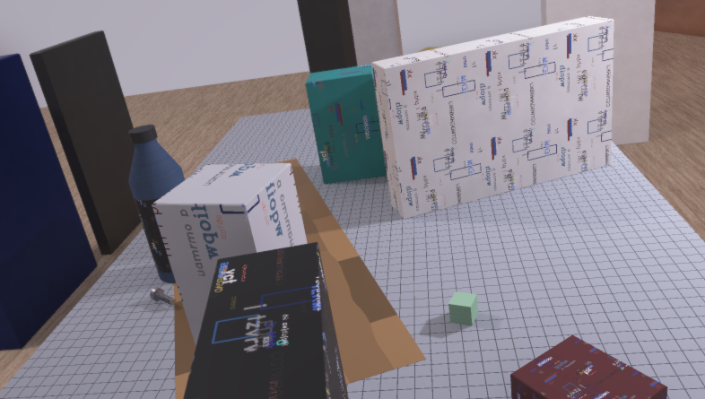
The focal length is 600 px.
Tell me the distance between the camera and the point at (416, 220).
793 mm
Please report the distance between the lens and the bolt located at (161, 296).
691 mm
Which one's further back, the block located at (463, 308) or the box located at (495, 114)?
The box
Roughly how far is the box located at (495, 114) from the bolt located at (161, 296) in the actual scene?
472 mm
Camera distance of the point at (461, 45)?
775 mm
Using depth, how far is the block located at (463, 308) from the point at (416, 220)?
237 mm
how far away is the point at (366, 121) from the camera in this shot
912 mm
